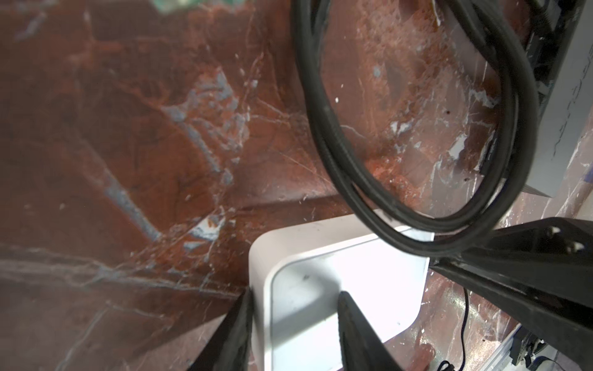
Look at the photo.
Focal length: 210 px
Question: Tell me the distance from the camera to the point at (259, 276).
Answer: about 8.1 cm

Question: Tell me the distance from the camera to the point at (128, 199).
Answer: about 7.0 cm

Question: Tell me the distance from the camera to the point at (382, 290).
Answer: about 10.9 cm

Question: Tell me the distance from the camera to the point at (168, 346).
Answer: about 8.8 cm

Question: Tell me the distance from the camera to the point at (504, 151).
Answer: about 10.9 cm

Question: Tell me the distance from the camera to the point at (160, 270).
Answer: about 8.0 cm

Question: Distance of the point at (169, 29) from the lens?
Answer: about 6.5 cm

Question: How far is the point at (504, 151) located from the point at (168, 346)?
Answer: about 18.3 cm

